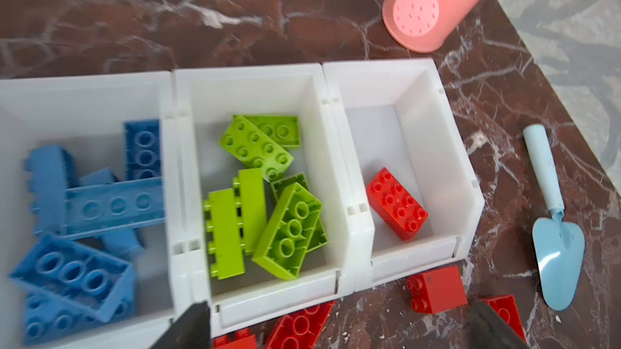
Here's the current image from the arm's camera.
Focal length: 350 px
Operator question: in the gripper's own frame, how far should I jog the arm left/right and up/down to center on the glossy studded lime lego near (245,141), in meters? 0.080 m to the left, 0.065 m down
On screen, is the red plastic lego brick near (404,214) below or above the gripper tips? above
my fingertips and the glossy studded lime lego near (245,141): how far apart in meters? 0.238 m
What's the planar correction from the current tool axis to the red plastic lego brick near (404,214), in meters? 0.067 m to the right, 0.135 m down
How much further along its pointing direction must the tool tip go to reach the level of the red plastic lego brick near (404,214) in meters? 0.203 m
